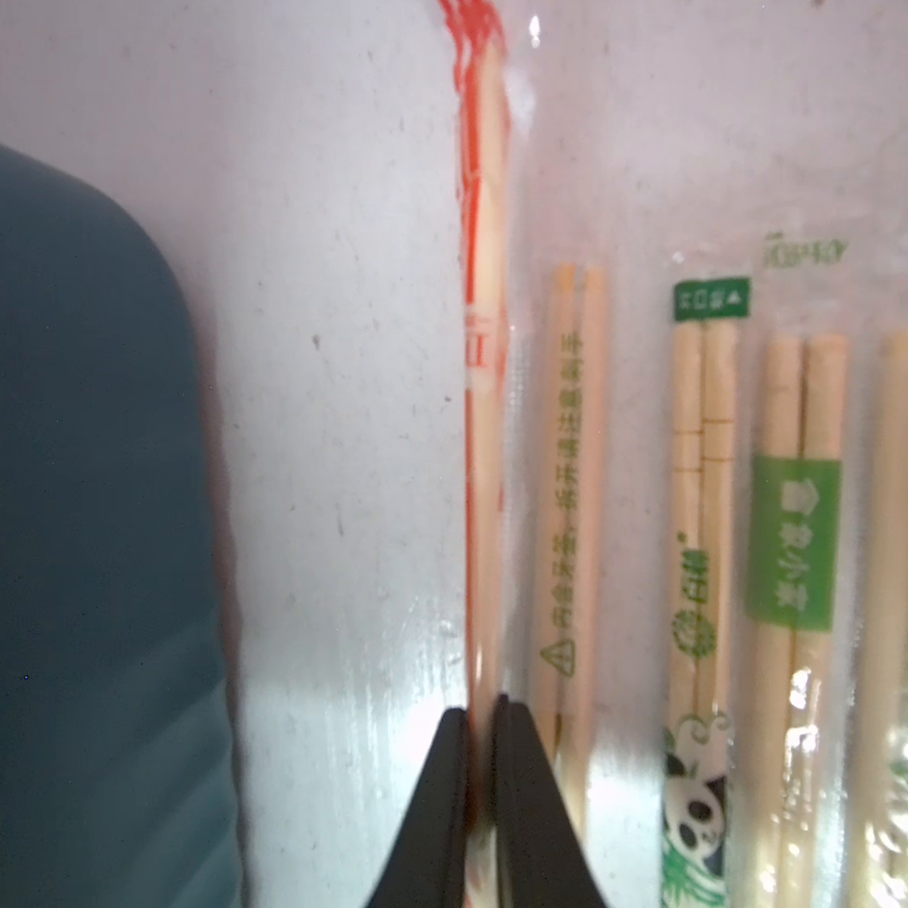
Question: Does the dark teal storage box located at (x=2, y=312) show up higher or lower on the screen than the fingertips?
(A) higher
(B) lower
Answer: (A) higher

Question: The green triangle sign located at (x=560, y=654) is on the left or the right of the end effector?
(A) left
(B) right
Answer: (B) right

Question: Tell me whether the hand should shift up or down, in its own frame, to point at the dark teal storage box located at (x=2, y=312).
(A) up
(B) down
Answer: (A) up

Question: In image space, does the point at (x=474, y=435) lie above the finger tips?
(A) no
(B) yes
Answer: (B) yes

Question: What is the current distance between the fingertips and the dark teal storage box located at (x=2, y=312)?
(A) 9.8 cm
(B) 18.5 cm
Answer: (A) 9.8 cm

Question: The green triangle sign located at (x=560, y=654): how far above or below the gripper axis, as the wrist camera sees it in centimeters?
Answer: up: 0.5 cm

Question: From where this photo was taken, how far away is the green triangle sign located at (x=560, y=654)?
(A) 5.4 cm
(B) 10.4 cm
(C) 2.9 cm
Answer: (B) 10.4 cm

